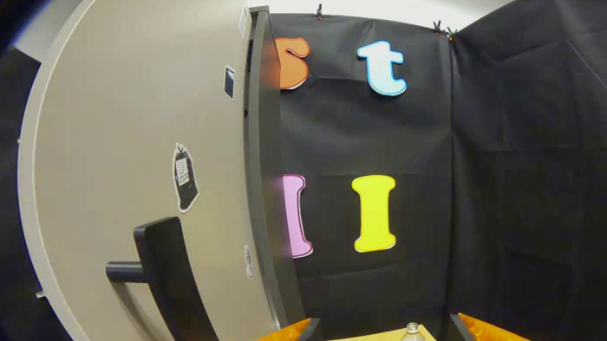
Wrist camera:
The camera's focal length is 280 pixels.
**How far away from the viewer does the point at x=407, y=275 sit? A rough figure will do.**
902 millimetres

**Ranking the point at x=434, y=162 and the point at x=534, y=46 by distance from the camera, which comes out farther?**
The point at x=434, y=162

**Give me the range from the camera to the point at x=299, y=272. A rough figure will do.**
894 millimetres

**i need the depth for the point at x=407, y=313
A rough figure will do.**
889 millimetres

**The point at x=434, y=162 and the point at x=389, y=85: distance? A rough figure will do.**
360 millimetres

